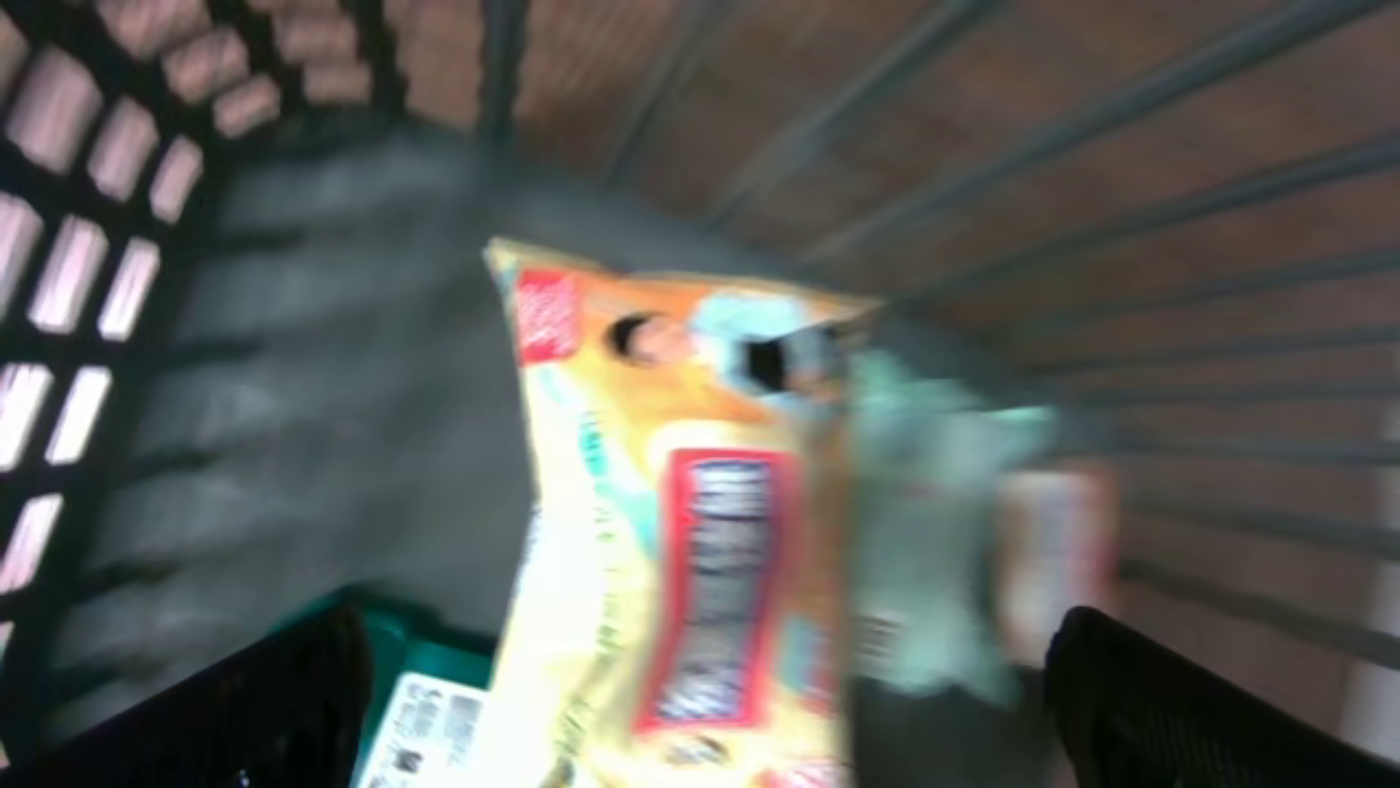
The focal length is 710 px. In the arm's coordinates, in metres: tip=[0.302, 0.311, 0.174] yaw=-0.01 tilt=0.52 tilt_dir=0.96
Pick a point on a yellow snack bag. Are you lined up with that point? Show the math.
Yellow snack bag: pixel (668, 681)
Spot straight below the gripper: (576, 497)
Offset right in the image ≈ 0.027 m
Offset up in the image ≈ -0.055 m
Image right, in the arm's axes = (cos(yaw), sin(yaw)) = (cos(-0.01), sin(-0.01)) = (1.000, -0.010)
Image up, in the arm's axes = (-sin(yaw), cos(yaw)) = (0.010, 1.000)
Move = offset right · image right + offset up · image up = 0.027 · (1.000, -0.010) + (-0.055) · (0.010, 1.000) = (0.026, -0.055) m
Goal = tip + move = (0.302, 0.311) + (0.026, -0.055) = (0.328, 0.256) m
Length of the move = √(0.026² + (-0.055)²) = 0.061 m
Lined up (within 0.02 m)? 0.061 ≥ 0.02, so no
